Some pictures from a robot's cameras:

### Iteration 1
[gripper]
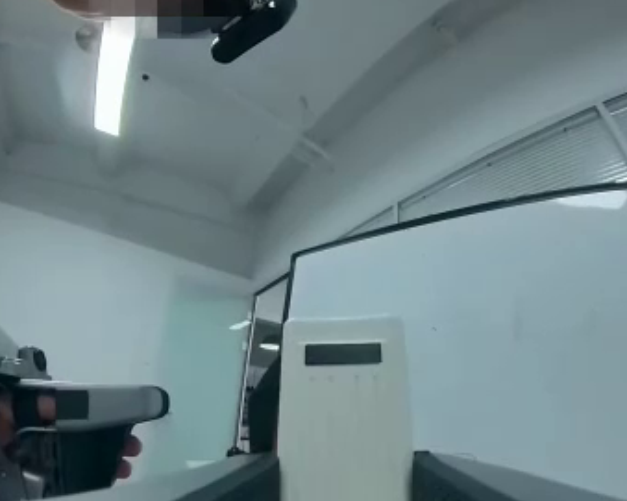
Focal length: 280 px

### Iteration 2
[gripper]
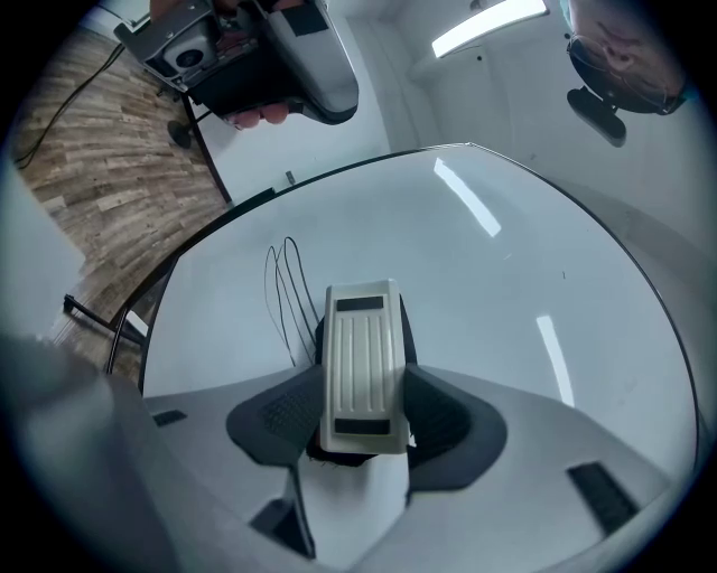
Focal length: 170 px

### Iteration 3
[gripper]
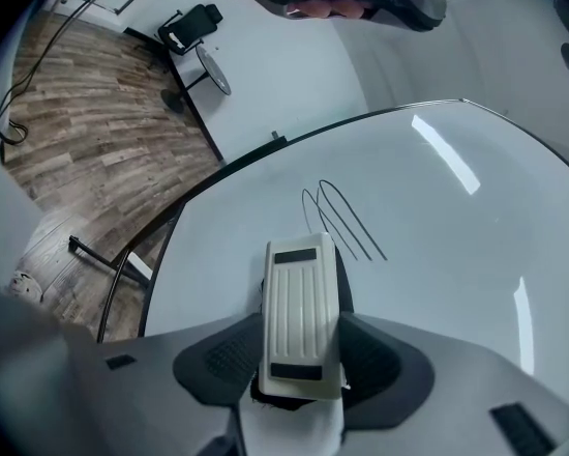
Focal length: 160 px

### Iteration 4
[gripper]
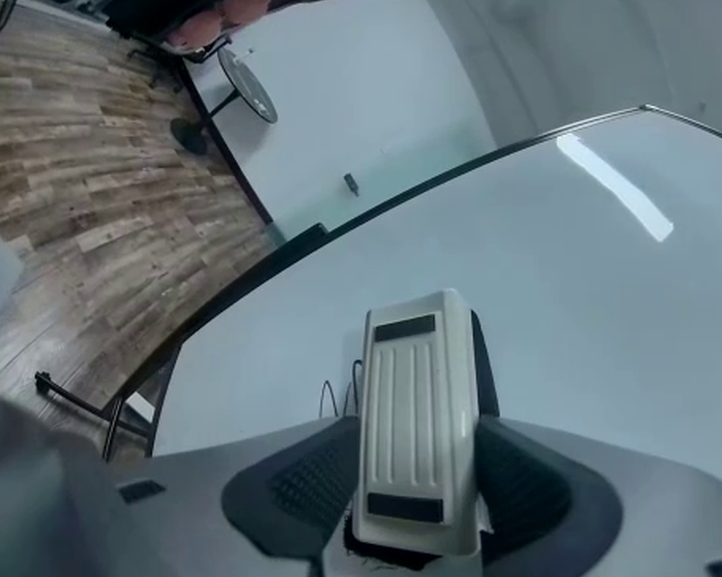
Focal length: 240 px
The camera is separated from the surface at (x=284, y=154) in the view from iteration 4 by 82.2 inches.
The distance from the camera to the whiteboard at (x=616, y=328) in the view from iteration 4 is 3.0 inches.
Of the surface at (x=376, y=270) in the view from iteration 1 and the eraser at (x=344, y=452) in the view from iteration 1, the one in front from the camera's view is the eraser at (x=344, y=452) in the view from iteration 1.
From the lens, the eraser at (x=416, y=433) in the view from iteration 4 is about 3.3 inches away.
